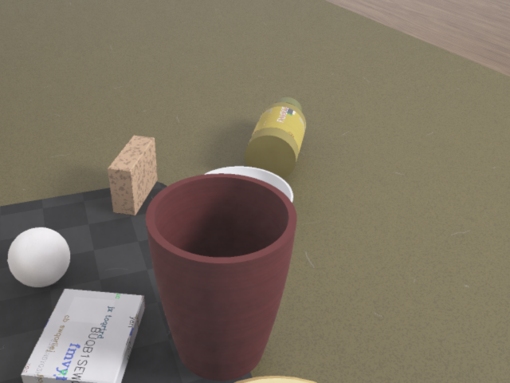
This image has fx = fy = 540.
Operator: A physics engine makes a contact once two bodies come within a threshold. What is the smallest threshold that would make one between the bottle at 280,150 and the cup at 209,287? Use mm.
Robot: ~158 millimeters
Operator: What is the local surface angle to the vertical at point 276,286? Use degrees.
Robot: ~5°
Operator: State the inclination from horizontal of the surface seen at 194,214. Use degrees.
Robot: ~86°
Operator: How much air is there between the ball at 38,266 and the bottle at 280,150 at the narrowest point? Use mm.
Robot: ~178 millimeters
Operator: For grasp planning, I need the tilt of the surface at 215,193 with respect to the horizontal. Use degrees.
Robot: ~88°
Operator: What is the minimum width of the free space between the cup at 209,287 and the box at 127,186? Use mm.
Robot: ~113 millimeters
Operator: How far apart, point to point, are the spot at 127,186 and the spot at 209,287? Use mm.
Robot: ~189 millimeters
